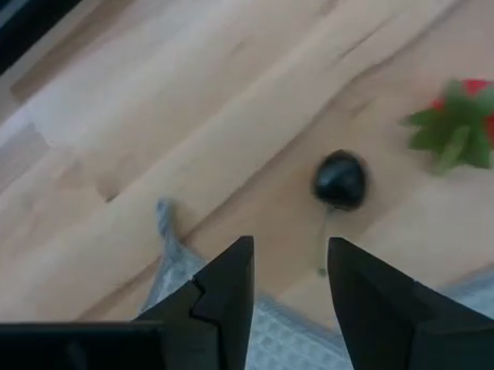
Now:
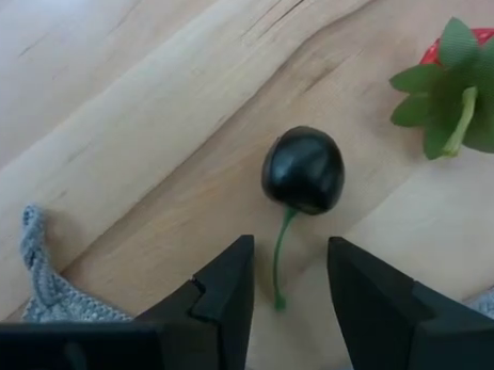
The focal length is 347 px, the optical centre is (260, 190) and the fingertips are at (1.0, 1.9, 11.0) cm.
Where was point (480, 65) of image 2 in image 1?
[469, 111]
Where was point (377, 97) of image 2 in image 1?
[401, 126]
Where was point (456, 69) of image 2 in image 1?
[452, 113]
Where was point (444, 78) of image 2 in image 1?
[444, 118]
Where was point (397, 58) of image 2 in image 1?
[418, 95]
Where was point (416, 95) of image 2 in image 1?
[425, 128]
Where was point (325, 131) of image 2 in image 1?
[359, 152]
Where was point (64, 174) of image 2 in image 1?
[182, 176]
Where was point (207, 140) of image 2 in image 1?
[275, 155]
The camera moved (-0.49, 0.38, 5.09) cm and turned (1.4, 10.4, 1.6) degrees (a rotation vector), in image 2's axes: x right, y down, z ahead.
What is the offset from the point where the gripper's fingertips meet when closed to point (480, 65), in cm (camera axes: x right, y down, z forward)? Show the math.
Same point in image 1: (469, 111)
Lens distortion: small
Corrected for the turn = (469, 111) rotated by (-1.4, -10.4, -1.6) degrees = (388, 122)
Parallax in x = 388 − 480 = -92 px
Pixels from centre = 388 − 260 = 128 px
Depth = (focal length × move right − pixels from centre × move ahead) / parallax = (347 × (-0.49) − 128 × 5.09) / (-92) = (-170.03 − 651.52) / (-92) = -821.55 / (-92) = 8.9 cm
Right of the camera ≈ 5.8 cm
Down from the camera ≈ -3.3 cm
From the fingertips = (right, down, depth) − fingertips = (5.8, -3.3, 8.9) − (1.0, 1.9, 11.0) = (4.8, -5.2, -2.1) cm
Would closing now pinch that exact spot? no
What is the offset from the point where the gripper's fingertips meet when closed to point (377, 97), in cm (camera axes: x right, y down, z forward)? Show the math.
Same point in image 1: (401, 126)
Lens distortion: small
Corrected for the turn = (401, 126) rotated by (-1.4, -10.4, -1.6) degrees = (330, 135)
Parallax in x = 330 − 377 = -47 px
Pixels from centre = 330 − 260 = 70 px
Depth = (focal length × move right − pixels from centre × move ahead) / parallax = (347 × (-0.49) − 70 × 5.09) / (-47) = (-170.03 − 356.3) / (-47) = -526.33 / (-47) = 11.2 cm
Right of the camera = (x − centre x) × depth / focal length = (377 − 260) × 11.2 / 347 = 3.8 cm
Down from the camera = (y − centre y) × depth / focal length = (97 − 190) × 11.2 / 347 = -3.0 cm
From the fingertips = (right, down, depth) − fingertips = (3.8, -3.0, 11.2) − (1.0, 1.9, 11.0) = (2.8, -4.9, 0.2) cm
Would closing now pinch that exact spot? no
